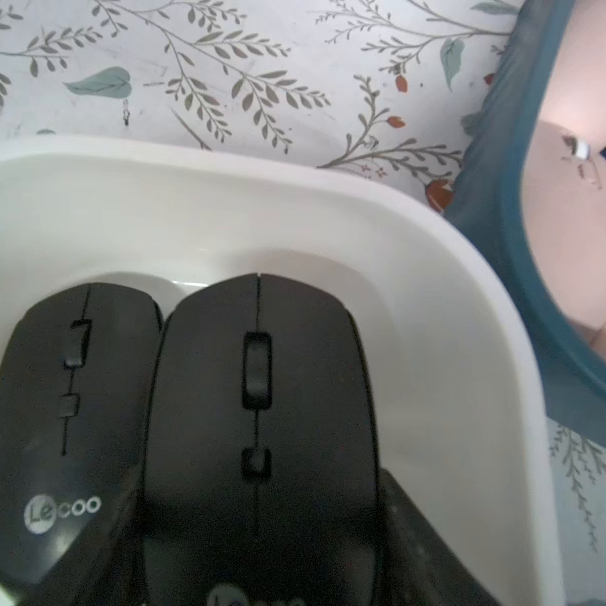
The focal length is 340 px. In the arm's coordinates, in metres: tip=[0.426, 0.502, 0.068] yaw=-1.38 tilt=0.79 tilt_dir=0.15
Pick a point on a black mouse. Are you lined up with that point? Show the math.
Black mouse: at (259, 399)
Going straight down, the gripper lands at: (261, 491)
Error right in the picture ≈ -0.002 m
Error up in the picture ≈ 0.023 m
Picture right, in the arm's axes = (cos(yaw), sin(yaw)) = (cos(-1.38), sin(-1.38)) = (0.190, -0.982)
Picture up, in the arm's axes = (-sin(yaw), cos(yaw)) = (0.982, 0.190)
Move = error right · picture right + error up · picture up = -0.002 · (0.190, -0.982) + 0.023 · (0.982, 0.190) = (0.022, 0.006) m
New position = tip + move = (0.426, 0.502) + (0.022, 0.006) = (0.448, 0.508) m
Distance to move = √(0.022² + 0.006²) = 0.023 m
Lined up (within 0.02 m)? 0.023 ≥ 0.02, so no
